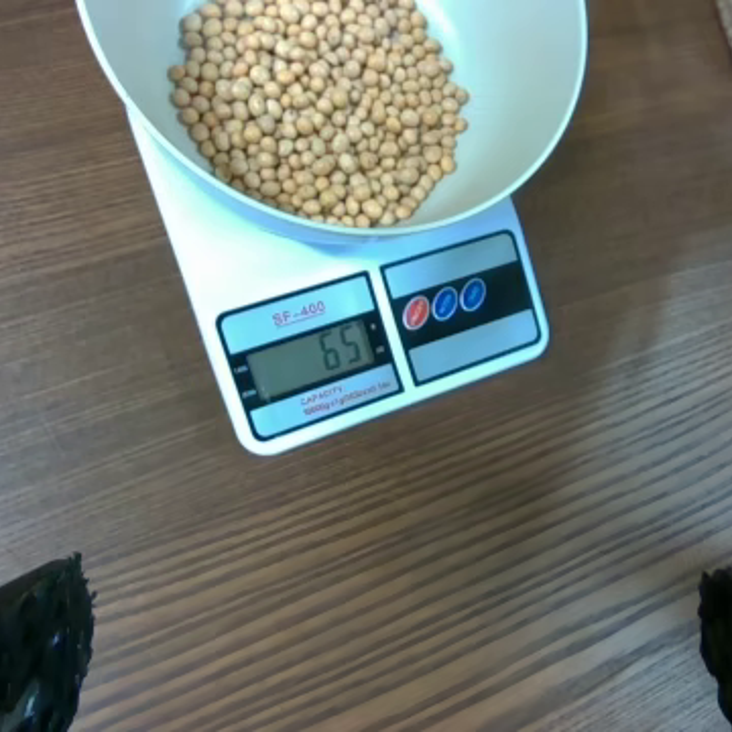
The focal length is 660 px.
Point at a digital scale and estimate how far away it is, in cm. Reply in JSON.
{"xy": [350, 328], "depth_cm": 28.6}
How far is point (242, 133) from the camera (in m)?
0.250
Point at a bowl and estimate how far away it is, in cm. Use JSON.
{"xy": [513, 41], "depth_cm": 26.8}
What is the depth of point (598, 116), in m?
0.354
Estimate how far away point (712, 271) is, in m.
0.366
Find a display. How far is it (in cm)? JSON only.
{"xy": [318, 356], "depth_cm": 28.2}
